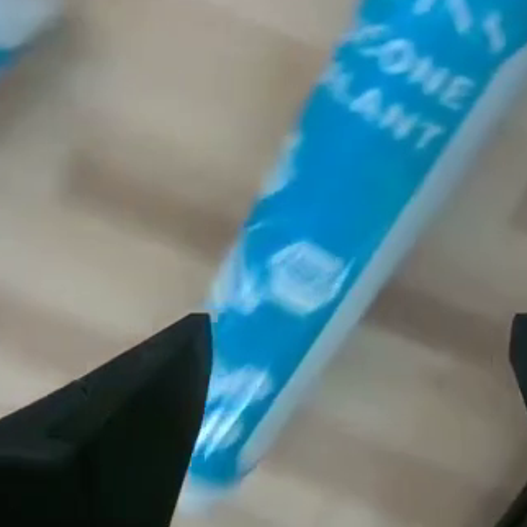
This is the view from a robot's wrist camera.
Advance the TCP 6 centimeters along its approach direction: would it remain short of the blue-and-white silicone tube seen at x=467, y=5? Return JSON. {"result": false}
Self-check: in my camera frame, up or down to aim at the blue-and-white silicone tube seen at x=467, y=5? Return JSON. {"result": "up"}
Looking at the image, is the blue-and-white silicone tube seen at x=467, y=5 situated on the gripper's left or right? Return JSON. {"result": "right"}
